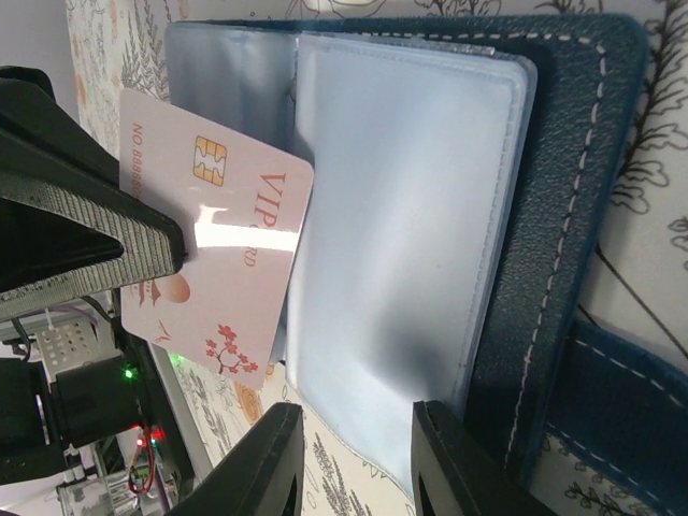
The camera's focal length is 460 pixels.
Which one is more in the foreground, the spot at pixel (14, 23) or the spot at pixel (582, 124)? Reply in plain English. Answer: For the spot at pixel (14, 23) versus the spot at pixel (582, 124), closer to the camera is the spot at pixel (582, 124).
Which is nearer to the camera, would you say: the spot at pixel (5, 264) or the spot at pixel (240, 163)? Reply in plain English. Answer: Looking at the spot at pixel (5, 264) and the spot at pixel (240, 163), the camera sits closer to the spot at pixel (240, 163).
Give me the depth of the spot at pixel (409, 482). Reply in plain English. Answer: In this image, the depth of the spot at pixel (409, 482) is roughly 107 mm.
How far does the camera sit from the spot at pixel (311, 462)? Reply in plain English. Answer: The camera sees the spot at pixel (311, 462) at a depth of 164 mm.
Is distance camera to the spot at pixel (183, 166) smaller than 200 mm? Answer: Yes
How far apart are the spot at pixel (311, 462) and the spot at pixel (14, 23) in real space, point to point? Reply in plain English. Answer: The distance separating the spot at pixel (311, 462) and the spot at pixel (14, 23) is roughly 492 mm.
